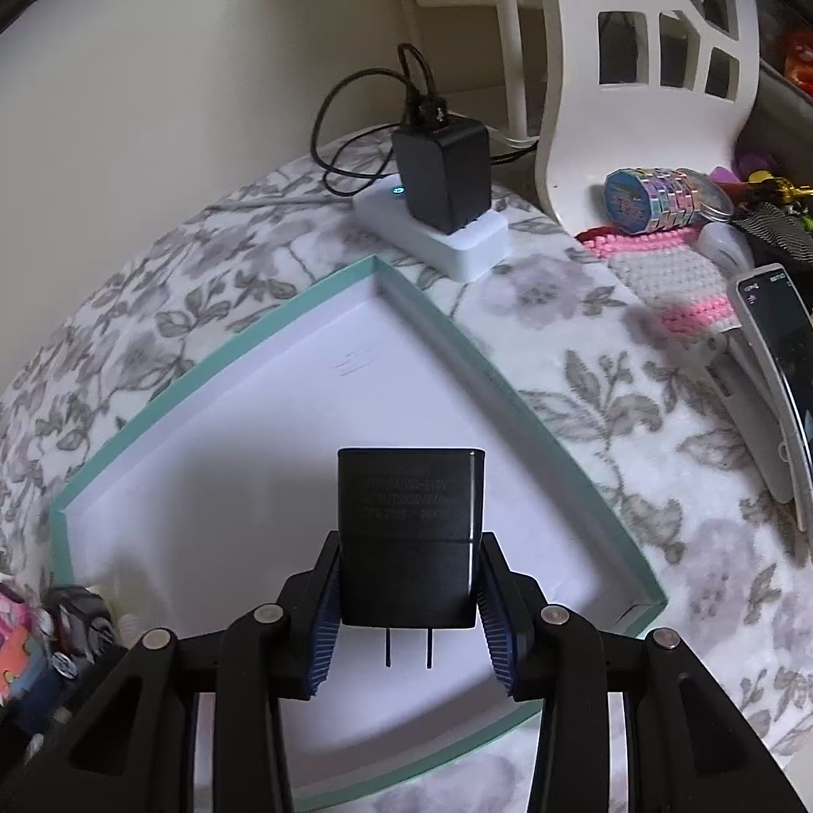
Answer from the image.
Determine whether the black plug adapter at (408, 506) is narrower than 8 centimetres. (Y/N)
Y.
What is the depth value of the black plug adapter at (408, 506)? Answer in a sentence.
I'd estimate 10.0 centimetres.
